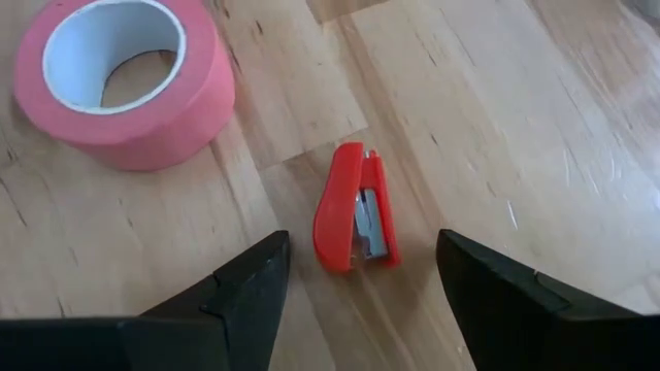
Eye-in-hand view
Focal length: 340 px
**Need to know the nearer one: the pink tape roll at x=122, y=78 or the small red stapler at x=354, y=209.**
small red stapler

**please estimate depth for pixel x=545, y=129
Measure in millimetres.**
134

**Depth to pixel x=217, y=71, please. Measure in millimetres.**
107

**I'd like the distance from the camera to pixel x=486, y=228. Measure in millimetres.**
122

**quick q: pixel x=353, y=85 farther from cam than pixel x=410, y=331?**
Yes.

